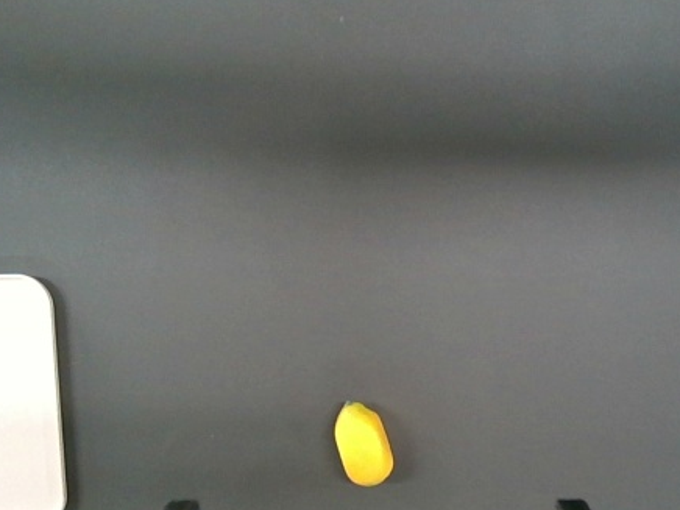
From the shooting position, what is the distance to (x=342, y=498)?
61.8 centimetres

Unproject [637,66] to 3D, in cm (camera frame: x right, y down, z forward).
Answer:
(28.4, -18.1, 58.0)

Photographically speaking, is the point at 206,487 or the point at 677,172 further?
the point at 206,487

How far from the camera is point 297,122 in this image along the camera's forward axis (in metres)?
0.617

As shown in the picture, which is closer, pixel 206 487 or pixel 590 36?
pixel 590 36

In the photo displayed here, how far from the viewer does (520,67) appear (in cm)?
59.3

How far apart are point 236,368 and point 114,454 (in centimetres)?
15.3

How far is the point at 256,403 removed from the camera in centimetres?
62.6

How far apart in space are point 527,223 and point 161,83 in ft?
1.241

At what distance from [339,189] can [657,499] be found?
0.447 metres

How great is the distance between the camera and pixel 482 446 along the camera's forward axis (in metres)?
0.600

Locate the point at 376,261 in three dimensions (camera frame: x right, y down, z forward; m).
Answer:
(0.036, 0.006, 0.608)

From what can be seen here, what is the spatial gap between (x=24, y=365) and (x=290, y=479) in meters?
0.285

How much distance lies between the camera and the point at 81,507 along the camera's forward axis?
65.1 centimetres

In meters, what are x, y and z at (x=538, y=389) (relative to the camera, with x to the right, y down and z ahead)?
(0.198, 0.134, 0.593)

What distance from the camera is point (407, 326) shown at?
0.607m

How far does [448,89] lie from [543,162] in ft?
0.381

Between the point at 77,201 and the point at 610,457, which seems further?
the point at 77,201

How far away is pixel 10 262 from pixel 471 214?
0.455m

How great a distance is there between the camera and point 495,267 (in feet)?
1.952

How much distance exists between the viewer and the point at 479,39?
0.599m
